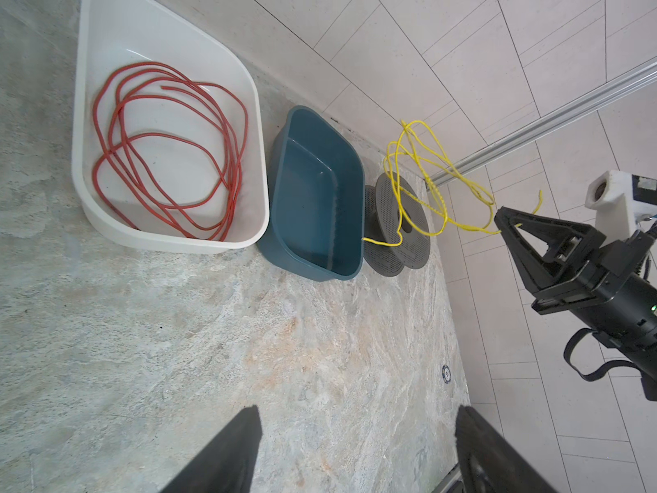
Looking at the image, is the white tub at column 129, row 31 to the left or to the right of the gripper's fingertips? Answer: Left
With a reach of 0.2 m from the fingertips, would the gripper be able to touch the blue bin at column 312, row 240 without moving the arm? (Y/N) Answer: N
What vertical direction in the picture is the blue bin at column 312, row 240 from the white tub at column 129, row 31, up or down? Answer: Down
